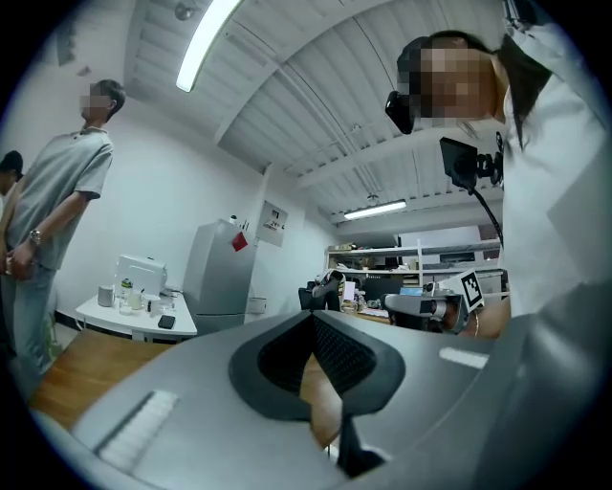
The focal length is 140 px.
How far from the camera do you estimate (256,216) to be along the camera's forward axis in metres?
1.95

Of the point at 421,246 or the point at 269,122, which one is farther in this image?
the point at 421,246

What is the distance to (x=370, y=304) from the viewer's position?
210.6 centimetres

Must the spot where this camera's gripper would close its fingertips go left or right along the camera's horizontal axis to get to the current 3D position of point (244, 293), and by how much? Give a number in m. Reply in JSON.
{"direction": "left", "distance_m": 0.658}

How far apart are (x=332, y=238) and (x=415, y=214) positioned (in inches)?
84.49

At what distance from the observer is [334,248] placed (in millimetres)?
3353

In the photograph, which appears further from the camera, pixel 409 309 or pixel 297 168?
pixel 297 168

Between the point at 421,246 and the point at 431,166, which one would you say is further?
the point at 421,246

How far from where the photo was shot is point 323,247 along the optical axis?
3.45 metres

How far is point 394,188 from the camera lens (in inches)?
96.08

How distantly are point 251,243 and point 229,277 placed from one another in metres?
0.41

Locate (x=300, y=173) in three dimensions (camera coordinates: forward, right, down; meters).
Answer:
(2.522, -0.132, -1.251)

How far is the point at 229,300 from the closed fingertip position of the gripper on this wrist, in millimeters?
1418

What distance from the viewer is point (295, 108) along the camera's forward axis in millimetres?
1345

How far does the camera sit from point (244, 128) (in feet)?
5.36

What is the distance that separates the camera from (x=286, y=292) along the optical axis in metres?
2.21

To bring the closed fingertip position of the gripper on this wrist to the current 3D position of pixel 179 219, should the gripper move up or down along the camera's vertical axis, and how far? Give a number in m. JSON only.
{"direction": "up", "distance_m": 0.300}

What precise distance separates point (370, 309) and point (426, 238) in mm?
3675

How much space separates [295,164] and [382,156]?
137.2cm

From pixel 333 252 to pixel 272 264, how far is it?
1.70 metres

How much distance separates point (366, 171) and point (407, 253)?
178.6 centimetres

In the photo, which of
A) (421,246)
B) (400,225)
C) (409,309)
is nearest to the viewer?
(409,309)

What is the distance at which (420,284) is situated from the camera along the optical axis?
6.544 feet

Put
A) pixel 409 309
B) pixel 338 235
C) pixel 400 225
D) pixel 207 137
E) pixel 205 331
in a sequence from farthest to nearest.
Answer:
pixel 338 235, pixel 400 225, pixel 207 137, pixel 205 331, pixel 409 309

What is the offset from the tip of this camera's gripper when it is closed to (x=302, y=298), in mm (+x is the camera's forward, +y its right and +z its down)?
(2029, -88, 827)

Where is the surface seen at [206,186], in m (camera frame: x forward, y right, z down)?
(1.574, -1.316, -0.714)

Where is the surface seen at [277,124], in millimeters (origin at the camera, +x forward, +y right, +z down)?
(1583, -397, -1540)
